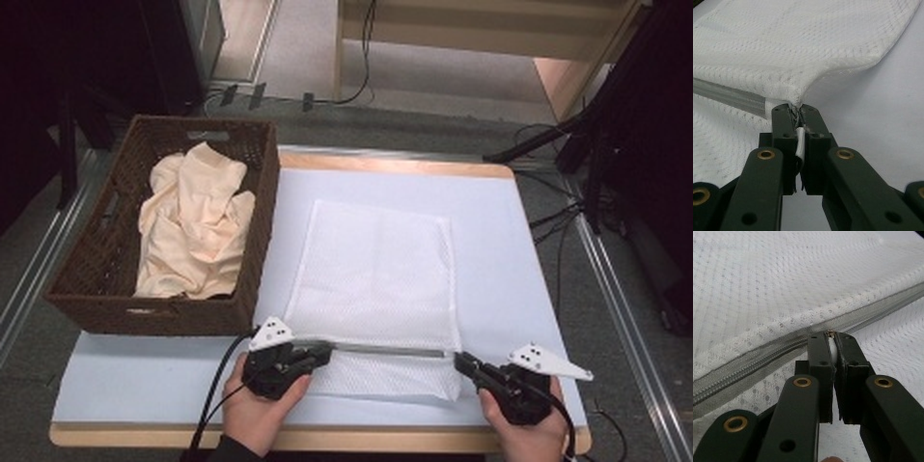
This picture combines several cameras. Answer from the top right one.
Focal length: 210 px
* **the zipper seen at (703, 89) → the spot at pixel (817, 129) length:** 14.1 cm
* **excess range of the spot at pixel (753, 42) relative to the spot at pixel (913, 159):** 10.5 cm
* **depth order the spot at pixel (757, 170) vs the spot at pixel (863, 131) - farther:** the spot at pixel (863, 131)
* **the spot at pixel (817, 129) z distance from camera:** 8.5 cm
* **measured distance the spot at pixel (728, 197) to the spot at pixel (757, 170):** 1.1 cm
